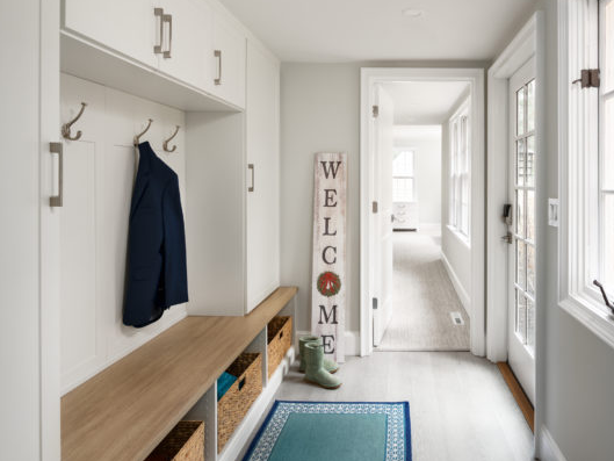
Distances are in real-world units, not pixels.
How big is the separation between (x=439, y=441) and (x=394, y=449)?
0.26 metres

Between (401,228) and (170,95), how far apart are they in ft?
36.9

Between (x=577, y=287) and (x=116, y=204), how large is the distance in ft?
6.64

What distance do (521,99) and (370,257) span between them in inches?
60.6

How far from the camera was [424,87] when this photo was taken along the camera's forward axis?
500 cm

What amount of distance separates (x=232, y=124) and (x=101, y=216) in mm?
1107

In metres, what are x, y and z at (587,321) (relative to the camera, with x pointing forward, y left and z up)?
(1.84, -1.05, -0.34)

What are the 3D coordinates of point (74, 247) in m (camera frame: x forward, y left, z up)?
(2.06, 0.92, -0.07)

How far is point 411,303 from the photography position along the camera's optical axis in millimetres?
5602

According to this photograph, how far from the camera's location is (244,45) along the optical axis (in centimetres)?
304

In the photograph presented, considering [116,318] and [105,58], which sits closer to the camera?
[105,58]

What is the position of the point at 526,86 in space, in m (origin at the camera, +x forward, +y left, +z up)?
(3.12, -1.38, 0.90)

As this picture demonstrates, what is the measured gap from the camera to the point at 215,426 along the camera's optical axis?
7.27ft

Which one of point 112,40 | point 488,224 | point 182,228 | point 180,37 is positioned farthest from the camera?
point 488,224

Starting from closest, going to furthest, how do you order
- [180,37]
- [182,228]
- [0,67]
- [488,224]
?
[0,67] → [180,37] → [182,228] → [488,224]

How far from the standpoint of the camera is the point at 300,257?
3.92 m

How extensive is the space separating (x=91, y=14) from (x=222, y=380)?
69.2 inches

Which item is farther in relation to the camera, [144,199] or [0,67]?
[144,199]

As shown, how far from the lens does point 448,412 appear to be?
9.67 feet

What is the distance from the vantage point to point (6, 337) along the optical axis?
1.12 m

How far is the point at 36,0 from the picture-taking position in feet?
3.94

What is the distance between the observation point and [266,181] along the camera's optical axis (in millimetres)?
3587

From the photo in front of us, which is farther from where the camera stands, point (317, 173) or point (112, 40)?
point (317, 173)
